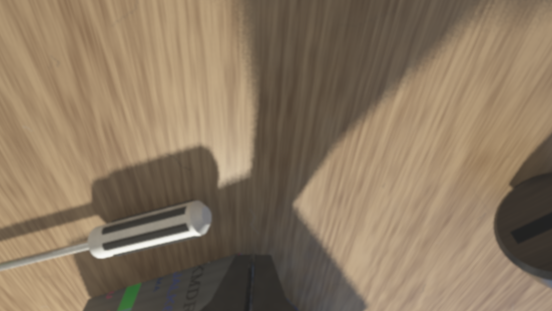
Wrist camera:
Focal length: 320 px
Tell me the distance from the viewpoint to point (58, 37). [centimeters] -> Around 9.0 cm.
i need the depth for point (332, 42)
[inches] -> Around 3.4 in.
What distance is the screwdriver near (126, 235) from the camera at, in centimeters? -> Around 12.7 cm.
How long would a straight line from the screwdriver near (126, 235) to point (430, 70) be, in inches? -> Around 4.8 in.
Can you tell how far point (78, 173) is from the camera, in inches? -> Around 4.8 in.
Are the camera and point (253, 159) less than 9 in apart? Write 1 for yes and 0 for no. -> 1
